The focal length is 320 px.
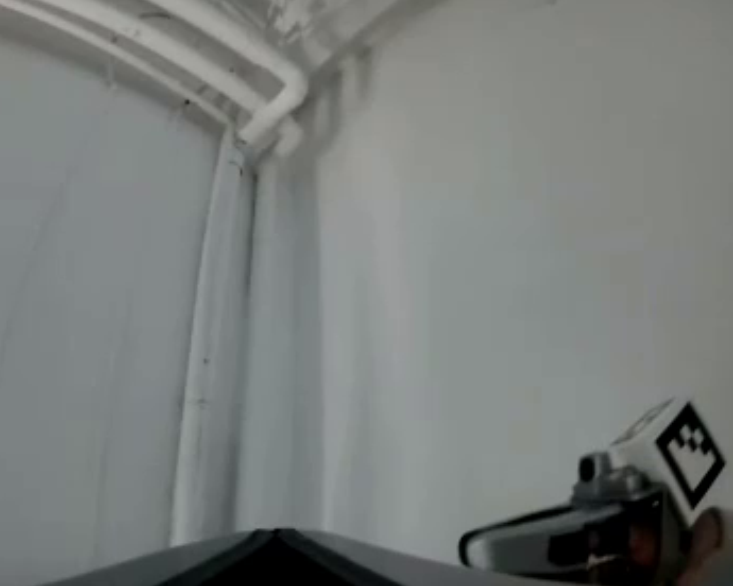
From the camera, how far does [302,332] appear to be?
52.09 inches

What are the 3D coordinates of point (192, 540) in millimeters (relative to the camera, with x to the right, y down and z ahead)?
(-419, 625, 568)

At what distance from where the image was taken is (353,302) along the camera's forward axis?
1.25m

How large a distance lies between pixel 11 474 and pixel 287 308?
3.746 ft

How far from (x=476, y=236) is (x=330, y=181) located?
826 millimetres

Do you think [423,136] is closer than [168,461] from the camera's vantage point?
No

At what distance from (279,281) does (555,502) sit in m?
1.21

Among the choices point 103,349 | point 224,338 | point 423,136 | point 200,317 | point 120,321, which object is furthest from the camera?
point 423,136

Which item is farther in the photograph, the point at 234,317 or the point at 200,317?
the point at 234,317

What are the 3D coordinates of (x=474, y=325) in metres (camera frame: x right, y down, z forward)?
(0.327, 0.090, 0.993)

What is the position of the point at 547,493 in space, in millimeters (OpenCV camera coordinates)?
(490, 464, 701)

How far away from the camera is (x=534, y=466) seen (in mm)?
748

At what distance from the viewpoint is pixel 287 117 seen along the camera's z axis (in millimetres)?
1426

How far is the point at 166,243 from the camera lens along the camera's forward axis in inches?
38.38

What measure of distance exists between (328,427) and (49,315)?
961 mm

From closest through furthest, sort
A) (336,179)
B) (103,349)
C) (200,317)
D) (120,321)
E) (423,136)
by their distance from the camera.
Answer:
(103,349) < (120,321) < (200,317) < (423,136) < (336,179)

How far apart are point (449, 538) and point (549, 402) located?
1.486 feet

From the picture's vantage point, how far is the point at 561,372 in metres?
0.82

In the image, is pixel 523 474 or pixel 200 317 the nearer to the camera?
pixel 523 474

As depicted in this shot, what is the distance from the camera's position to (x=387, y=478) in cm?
89.6

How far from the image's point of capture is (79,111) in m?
0.85

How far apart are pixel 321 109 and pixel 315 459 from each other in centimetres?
199.5

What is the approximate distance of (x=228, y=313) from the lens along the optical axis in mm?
1083
